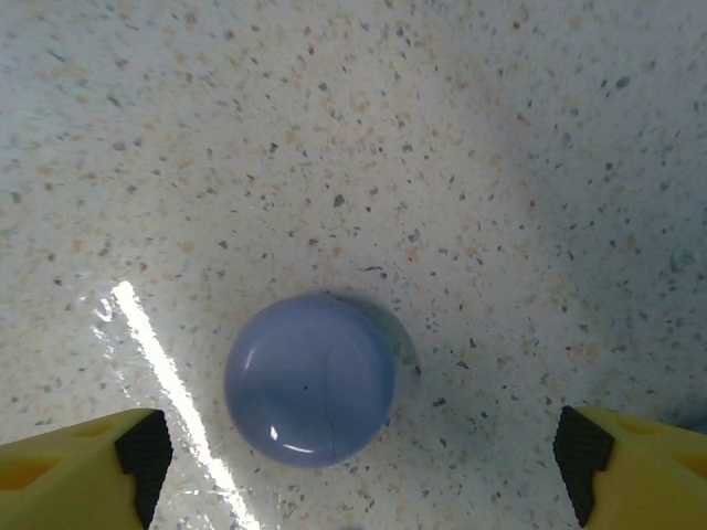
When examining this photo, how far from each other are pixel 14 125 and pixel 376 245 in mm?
125

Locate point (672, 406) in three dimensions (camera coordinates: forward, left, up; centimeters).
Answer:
(14.1, -10.5, -4.5)

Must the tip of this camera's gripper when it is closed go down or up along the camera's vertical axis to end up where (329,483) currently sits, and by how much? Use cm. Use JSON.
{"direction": "down", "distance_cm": 3.3}

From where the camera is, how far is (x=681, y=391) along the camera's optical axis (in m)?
0.14

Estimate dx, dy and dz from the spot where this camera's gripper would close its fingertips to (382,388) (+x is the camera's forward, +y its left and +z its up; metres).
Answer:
(0.031, -0.007, 0.001)

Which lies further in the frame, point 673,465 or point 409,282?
point 409,282

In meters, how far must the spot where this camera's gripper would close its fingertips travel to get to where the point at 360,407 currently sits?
0.03

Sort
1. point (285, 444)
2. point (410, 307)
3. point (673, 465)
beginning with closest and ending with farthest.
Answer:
point (673, 465)
point (285, 444)
point (410, 307)

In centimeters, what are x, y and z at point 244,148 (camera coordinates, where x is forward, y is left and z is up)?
(14.2, 3.6, 4.0)

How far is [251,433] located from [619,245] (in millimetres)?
131

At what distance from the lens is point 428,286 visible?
141 millimetres

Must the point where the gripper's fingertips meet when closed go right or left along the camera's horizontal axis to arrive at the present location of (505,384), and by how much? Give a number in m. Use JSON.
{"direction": "right", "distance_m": 0.047}

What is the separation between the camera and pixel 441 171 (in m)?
0.14

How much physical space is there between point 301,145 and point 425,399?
9.2 cm

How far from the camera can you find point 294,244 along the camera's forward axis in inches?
5.53

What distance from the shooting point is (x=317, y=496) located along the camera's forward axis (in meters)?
0.14

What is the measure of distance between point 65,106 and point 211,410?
110 mm

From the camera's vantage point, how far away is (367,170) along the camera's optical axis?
0.14 metres

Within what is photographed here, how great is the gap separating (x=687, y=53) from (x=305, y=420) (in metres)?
0.17

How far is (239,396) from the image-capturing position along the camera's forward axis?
0.393ft

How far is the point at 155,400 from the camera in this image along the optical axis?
5.37 inches

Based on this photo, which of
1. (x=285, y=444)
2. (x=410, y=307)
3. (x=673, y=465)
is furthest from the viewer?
(x=410, y=307)

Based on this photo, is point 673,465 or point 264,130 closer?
point 673,465

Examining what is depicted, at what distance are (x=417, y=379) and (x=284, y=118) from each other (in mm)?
96

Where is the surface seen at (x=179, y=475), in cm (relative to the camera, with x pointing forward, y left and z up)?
(13.5, 5.5, -6.5)

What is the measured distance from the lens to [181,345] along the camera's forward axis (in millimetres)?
138
